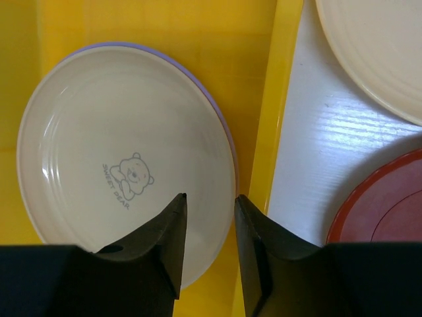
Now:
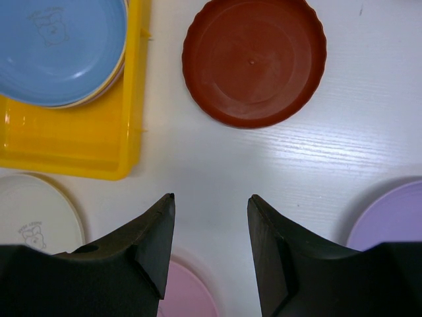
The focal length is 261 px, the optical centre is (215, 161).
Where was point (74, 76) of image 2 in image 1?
hidden
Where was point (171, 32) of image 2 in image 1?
[301, 189]
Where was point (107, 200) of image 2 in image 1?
out of view
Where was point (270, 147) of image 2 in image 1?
out of view
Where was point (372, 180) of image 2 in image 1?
out of view
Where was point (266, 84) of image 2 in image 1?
out of view
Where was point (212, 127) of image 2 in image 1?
out of view
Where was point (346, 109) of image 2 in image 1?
out of view
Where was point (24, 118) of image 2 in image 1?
hidden
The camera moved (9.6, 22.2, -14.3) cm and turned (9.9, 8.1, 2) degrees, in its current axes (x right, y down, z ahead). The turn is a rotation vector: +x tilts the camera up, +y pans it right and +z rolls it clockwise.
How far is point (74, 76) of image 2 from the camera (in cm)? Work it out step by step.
Same point in image 1: hidden, so can't triangulate
Estimated depth ≈ 31.4 cm
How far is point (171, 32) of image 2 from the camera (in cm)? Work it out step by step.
Same point in image 1: (301, 189)
Lens distortion: small
Corrected for the turn = (301, 189) rotated by (-9.9, -8.1, -2) degrees = (265, 232)
Disparity in y = 232 - 32 = 200 px
Pixels from centre = 232 - 161 = 71 px
Depth = (focal length × move down - pixels from centre × move ahead) / disparity = (261 × 22.2 - 71 × (-14.3)) / 200 = (5794.2 - (-1015.3)) / 200 = 6809.5 / 200 = 34.0 cm
